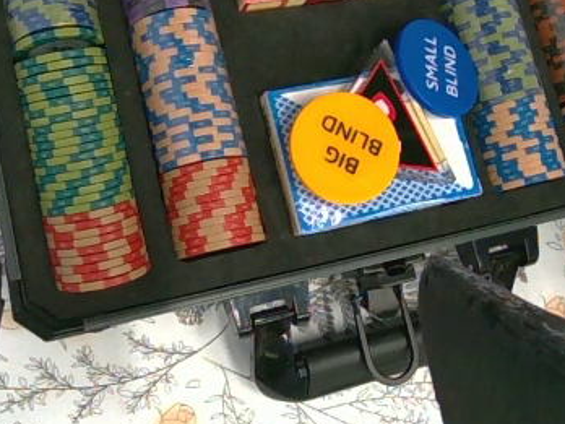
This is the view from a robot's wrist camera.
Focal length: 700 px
Which sits further from the lens, point [223, 174] or point [395, 411]?
Options: point [395, 411] | point [223, 174]
=> point [395, 411]
Which sits further from the lens, point [528, 73] or point [83, 138]?
Options: point [83, 138] | point [528, 73]
=> point [528, 73]
Need depth of point [208, 103] from the camera.
Options: 0.29 m | 0.56 m | 1.07 m | 2.05 m
=> 0.29 m
Along the viewing direction, how far away is point [327, 108]?
Options: 0.56 m | 1.06 m | 0.30 m | 0.16 m
=> 0.30 m
Can you tell how far point [2, 411] is from the camera?
Options: 0.31 m | 0.19 m
=> 0.31 m
How far is point [327, 108] to point [2, 411]?
Options: 0.20 m | 0.11 m
=> 0.20 m
How far would I have to move to get from point [208, 103] to point [528, 73] in a straight line?
Options: 0.07 m | 0.16 m | 0.04 m
=> 0.16 m
